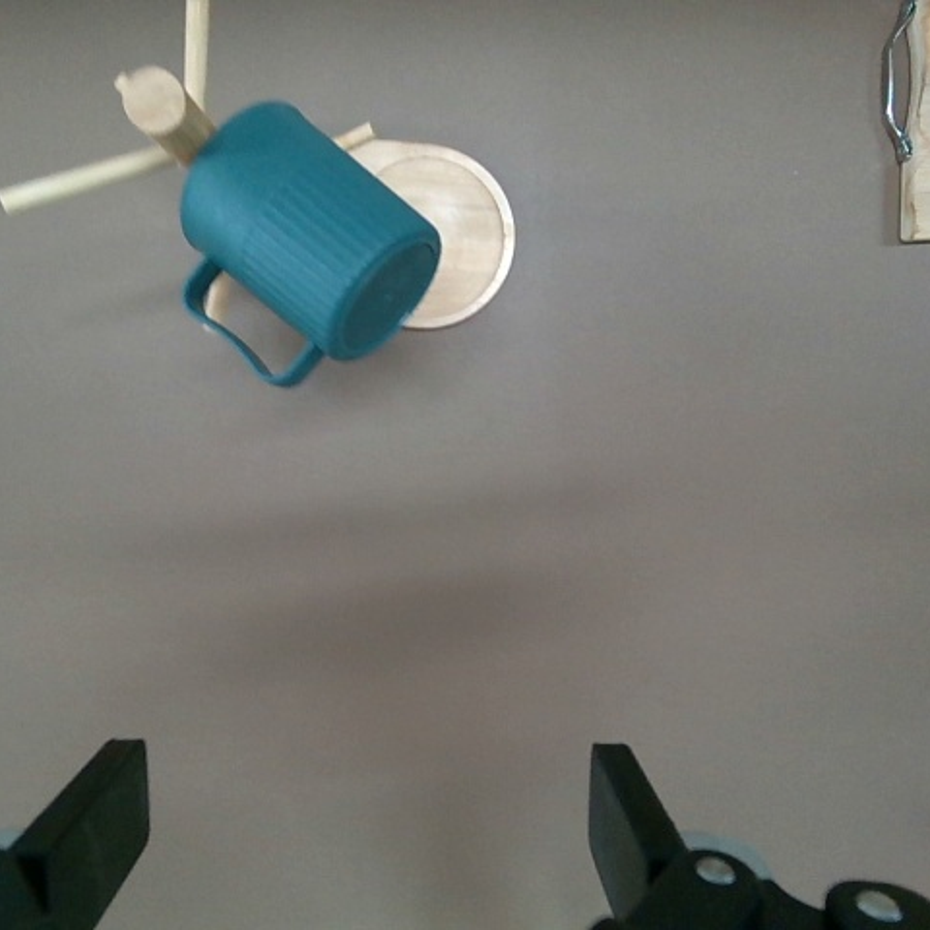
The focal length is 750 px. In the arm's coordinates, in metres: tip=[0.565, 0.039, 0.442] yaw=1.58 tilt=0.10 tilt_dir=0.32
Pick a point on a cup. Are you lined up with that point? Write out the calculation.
Cup: at (307, 231)
Going straight down, the gripper lands at: (390, 448)
Offset right in the image ~ -0.030 m
Offset up in the image ~ 0.133 m
Image right, in the arm's axes = (cos(yaw), sin(yaw)) = (cos(1.58), sin(1.58)) = (-0.009, 1.000)
Image up, in the arm's axes = (-sin(yaw), cos(yaw)) = (-1.000, -0.009)
Move = offset right * image right + offset up * image up = -0.030 * (-0.009, 1.000) + 0.133 * (-1.000, -0.009) = (-0.133, -0.031) m
Target = tip + move = (0.565, 0.039) + (-0.133, -0.031) = (0.432, 0.008) m
Length of the move = sqrt((-0.133)**2 + (-0.031)**2) = 0.137 m
Lined up (within 0.02 m)? 0.137 >= 0.02, so no
